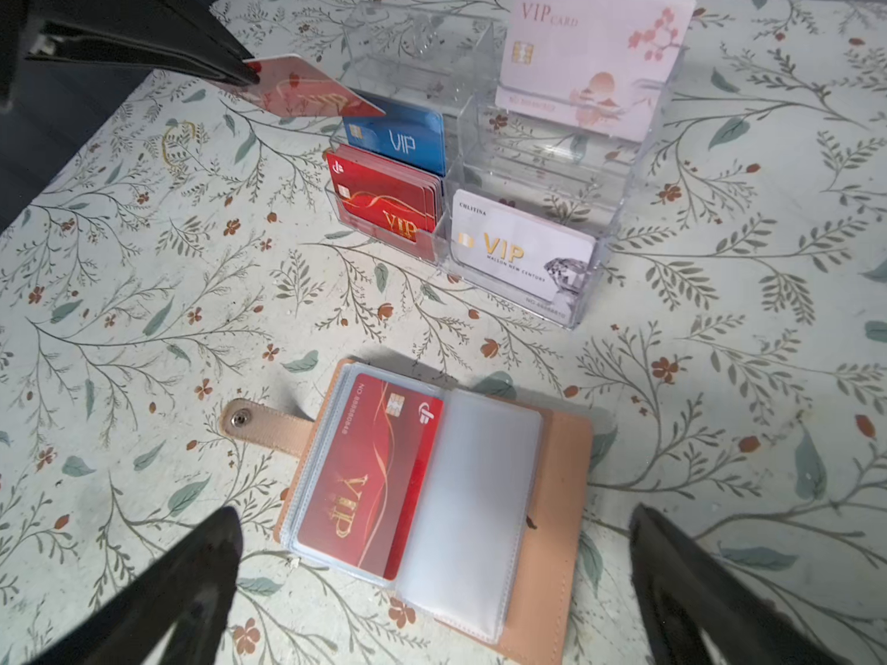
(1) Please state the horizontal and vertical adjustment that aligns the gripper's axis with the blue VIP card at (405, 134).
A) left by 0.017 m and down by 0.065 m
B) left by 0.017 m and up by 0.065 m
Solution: B
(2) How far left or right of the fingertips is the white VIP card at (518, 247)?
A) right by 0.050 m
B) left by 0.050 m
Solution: A
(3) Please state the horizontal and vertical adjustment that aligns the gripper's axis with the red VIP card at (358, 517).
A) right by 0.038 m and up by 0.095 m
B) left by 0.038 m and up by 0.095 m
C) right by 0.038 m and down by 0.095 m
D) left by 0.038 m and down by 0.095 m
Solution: D
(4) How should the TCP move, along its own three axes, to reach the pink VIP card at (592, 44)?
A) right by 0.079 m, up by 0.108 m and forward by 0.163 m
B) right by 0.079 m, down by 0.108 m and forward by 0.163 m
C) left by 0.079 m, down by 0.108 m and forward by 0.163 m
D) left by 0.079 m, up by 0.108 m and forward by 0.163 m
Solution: A
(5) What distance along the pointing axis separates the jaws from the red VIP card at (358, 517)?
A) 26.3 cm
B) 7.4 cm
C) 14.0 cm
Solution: B
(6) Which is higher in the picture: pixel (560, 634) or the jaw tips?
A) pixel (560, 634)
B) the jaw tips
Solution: B
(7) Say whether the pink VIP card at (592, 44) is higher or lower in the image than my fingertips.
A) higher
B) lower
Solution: A
